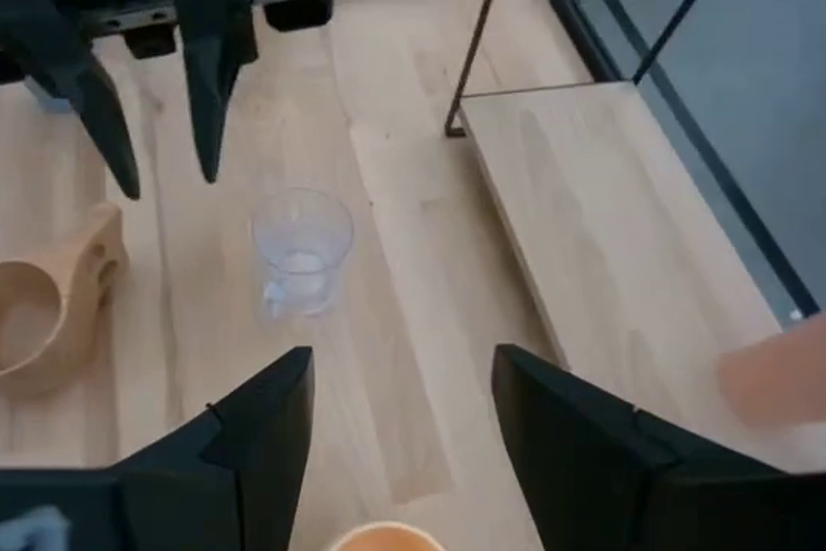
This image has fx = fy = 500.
What is the fingertip distance to the cup seen at column 301, row 221 in inches?
Roughly 14.0 in.

if the hand moves 6 in straight ahead, does it still fall short of the wooden board seen at column 652, row 306
(Y/N)
Y.

Should the TCP slide left or right to align with the wooden board seen at column 652, row 306?
Right.

